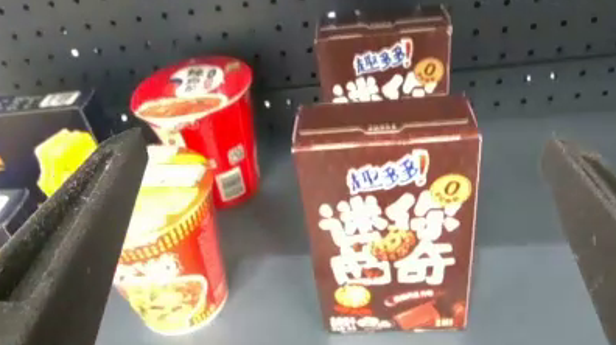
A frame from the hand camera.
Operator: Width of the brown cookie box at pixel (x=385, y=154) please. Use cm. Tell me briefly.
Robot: About 8.7 cm, judging by the image.
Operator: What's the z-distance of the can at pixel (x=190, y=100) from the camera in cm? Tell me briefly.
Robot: 38.8 cm or so.
